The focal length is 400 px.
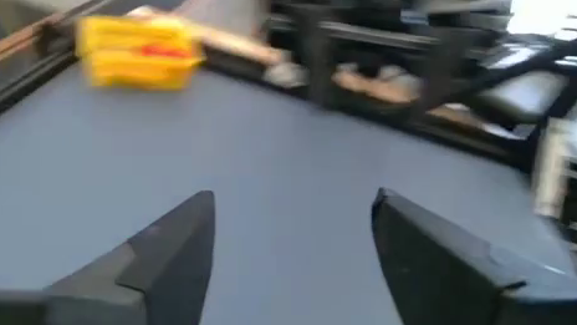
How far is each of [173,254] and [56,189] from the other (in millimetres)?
375

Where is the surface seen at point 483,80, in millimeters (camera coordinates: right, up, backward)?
(293, 125, -629)

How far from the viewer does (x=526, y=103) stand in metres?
0.757

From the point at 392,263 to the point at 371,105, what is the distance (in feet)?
2.017

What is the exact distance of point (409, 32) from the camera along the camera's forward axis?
1.084 feet

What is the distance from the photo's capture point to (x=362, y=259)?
17.24 inches

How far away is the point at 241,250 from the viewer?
397mm

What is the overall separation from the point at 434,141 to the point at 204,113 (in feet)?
1.269

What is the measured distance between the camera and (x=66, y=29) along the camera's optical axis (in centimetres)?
55.9

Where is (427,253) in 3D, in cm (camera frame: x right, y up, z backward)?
(2.6, -1.7, -8.0)

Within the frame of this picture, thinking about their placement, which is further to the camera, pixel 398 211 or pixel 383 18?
pixel 383 18

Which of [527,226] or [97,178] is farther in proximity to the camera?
[527,226]

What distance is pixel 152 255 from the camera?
6.9 cm

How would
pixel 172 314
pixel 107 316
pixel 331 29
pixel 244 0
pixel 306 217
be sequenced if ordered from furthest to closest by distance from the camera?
pixel 244 0, pixel 306 217, pixel 331 29, pixel 172 314, pixel 107 316

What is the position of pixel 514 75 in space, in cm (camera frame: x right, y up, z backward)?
(33.4, 13.0, -61.9)

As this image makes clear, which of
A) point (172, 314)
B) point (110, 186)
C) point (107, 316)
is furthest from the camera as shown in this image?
point (110, 186)

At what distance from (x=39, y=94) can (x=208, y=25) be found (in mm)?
2644

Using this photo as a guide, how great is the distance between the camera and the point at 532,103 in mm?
765

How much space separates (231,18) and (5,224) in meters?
3.109

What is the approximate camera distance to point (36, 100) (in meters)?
0.471

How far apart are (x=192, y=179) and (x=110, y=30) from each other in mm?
298

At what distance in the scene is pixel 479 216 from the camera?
1.855 feet
